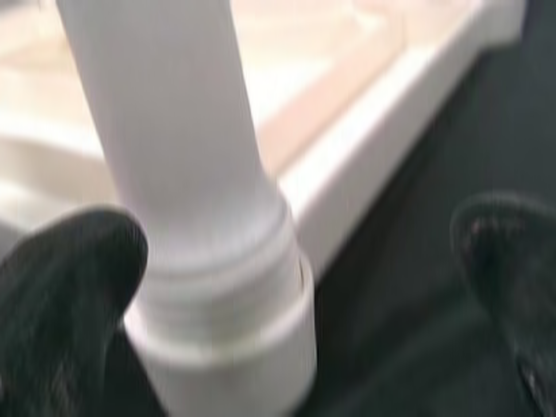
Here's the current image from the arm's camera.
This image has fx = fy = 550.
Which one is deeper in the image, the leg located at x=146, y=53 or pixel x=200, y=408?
Pixel x=200, y=408
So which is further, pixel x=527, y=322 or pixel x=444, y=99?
Pixel x=444, y=99
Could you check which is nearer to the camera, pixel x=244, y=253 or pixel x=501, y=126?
Pixel x=244, y=253
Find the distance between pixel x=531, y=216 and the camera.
Approx. 0.084 metres
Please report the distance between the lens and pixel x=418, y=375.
Approx. 0.149 metres
